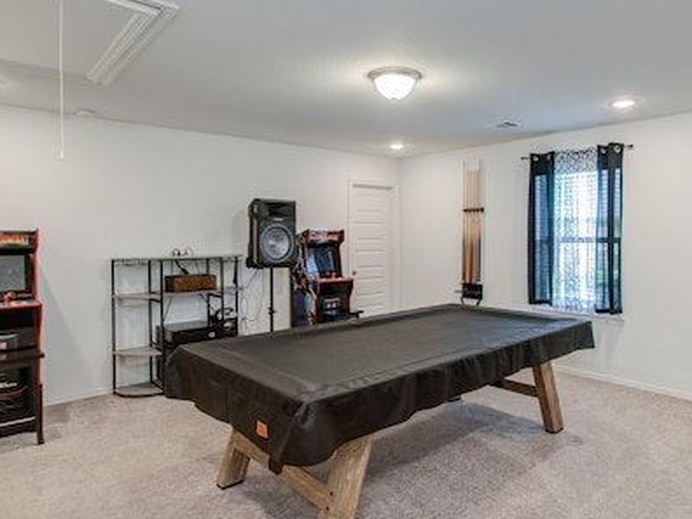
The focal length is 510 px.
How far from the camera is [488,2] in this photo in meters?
2.10

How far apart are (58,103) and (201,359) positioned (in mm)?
2764

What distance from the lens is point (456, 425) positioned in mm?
3643

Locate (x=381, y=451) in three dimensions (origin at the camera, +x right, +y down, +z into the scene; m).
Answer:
(0.24, 1.22, 3.26)

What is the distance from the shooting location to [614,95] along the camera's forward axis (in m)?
3.47

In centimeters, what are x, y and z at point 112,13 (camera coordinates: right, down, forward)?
(-103, -110, 231)

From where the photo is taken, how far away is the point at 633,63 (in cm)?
282

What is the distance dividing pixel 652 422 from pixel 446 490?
6.19 ft

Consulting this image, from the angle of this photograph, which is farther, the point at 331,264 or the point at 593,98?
the point at 331,264

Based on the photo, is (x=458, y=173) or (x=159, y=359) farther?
(x=458, y=173)

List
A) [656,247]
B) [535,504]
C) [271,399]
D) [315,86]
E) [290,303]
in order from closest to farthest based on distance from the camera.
[271,399]
[535,504]
[315,86]
[656,247]
[290,303]

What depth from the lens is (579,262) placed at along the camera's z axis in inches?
185

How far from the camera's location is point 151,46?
2.75 m

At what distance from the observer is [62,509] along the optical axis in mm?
2727

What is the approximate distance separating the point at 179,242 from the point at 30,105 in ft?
5.28

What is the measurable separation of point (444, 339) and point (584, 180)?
258 centimetres

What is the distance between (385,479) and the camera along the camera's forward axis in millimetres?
2904

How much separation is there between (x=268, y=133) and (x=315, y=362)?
315 cm

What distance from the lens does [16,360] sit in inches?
138

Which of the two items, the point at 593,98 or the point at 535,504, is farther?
the point at 593,98

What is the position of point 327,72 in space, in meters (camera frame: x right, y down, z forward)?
(-0.10, -1.15, 3.10)

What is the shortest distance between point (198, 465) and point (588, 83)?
11.3 ft

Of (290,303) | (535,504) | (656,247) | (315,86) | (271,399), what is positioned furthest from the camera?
(290,303)
